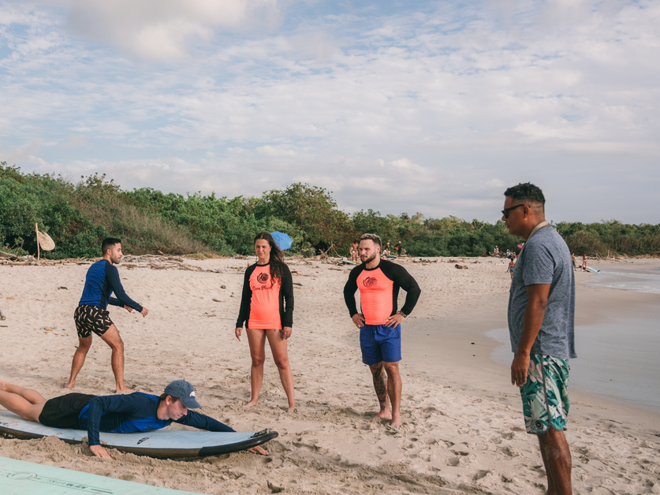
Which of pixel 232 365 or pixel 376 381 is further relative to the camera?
pixel 232 365

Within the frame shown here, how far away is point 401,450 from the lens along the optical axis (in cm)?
450

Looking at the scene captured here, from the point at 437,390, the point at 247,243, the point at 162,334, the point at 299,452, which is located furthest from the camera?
the point at 247,243

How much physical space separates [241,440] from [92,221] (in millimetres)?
22292

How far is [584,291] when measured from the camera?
21.7m

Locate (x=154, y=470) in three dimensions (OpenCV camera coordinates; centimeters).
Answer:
(-124, 158, 370)

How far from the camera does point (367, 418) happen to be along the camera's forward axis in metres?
5.25

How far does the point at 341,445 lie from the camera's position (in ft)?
14.9

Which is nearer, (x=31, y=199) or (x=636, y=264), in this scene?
(x=31, y=199)

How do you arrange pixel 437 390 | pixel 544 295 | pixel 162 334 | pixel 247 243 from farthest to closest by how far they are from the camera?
1. pixel 247 243
2. pixel 162 334
3. pixel 437 390
4. pixel 544 295

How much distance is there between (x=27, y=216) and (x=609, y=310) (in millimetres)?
21073

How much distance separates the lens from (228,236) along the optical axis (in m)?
28.7

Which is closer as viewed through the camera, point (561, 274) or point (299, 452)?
point (561, 274)

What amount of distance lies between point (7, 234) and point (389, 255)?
23088 millimetres

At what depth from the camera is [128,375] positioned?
672 centimetres

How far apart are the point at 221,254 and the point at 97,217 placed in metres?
6.09

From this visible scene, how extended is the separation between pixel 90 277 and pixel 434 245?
1657 inches

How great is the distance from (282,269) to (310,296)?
11148 mm

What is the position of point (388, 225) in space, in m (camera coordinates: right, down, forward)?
(4.52, -1.77, 44.53)

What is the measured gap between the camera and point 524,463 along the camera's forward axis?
171 inches

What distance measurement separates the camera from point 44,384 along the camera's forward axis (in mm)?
5986

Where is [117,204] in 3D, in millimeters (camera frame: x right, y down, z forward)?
(-10275, -2068, 24860)

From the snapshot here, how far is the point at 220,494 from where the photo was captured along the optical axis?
3403 millimetres
